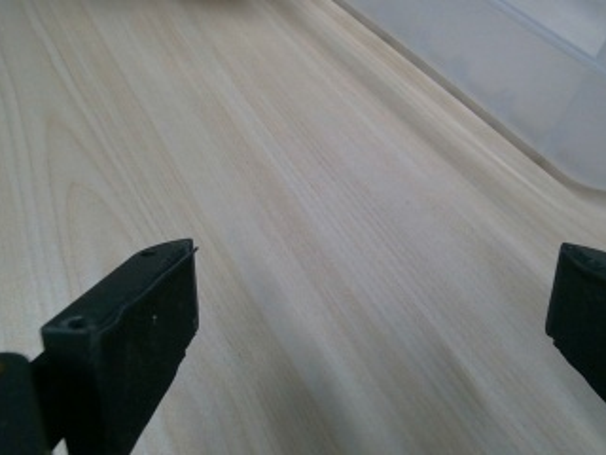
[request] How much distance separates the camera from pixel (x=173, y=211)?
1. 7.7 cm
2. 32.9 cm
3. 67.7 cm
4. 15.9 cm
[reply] 4
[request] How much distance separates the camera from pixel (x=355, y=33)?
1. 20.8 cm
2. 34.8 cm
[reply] 1
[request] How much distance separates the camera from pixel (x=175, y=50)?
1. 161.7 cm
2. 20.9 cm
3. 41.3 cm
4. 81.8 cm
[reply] 2
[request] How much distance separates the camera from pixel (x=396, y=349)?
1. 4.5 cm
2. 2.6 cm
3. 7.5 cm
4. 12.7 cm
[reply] 4
